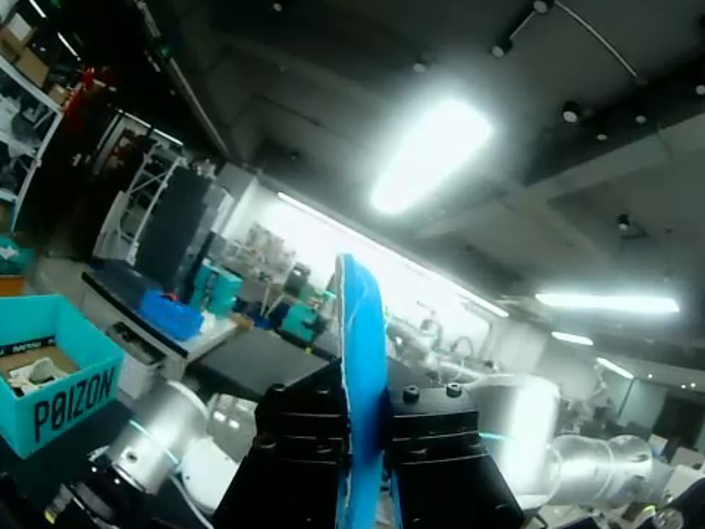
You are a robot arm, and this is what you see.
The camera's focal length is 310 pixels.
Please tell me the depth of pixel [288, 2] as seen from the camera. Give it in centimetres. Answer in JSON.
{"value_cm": 202.8}

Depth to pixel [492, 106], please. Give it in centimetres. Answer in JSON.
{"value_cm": 222.6}

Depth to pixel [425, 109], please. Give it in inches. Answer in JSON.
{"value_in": 106.1}

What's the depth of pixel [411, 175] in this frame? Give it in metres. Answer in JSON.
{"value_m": 2.800}

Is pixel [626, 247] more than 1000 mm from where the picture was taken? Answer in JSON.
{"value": true}

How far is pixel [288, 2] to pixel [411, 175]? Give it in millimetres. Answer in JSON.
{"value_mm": 2077}

